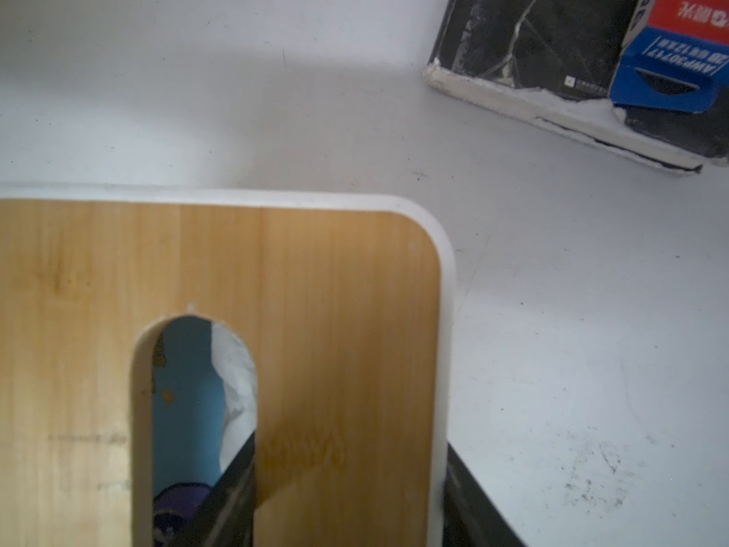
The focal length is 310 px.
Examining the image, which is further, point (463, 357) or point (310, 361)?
point (463, 357)

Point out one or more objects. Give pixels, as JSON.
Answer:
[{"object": "tissue paper", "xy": [238, 398]}]

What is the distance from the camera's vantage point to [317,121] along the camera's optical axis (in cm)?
17.0

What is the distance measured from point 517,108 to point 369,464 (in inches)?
6.93

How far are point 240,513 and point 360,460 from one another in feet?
0.10

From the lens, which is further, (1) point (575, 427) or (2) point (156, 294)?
(1) point (575, 427)

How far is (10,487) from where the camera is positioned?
0.07 meters

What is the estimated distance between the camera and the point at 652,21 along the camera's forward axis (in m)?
0.14

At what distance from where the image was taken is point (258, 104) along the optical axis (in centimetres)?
16.9

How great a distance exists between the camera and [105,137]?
166mm

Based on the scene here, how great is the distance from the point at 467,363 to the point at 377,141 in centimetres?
12.7

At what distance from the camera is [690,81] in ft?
0.52

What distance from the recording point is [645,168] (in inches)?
7.11

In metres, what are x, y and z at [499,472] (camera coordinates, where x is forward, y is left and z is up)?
(0.186, -0.078, -0.108)

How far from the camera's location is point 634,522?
0.19 metres

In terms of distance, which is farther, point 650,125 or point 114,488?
point 650,125

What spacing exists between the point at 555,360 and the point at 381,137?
6.02 inches

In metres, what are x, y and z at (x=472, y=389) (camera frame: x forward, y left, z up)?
(0.183, -0.061, -0.062)
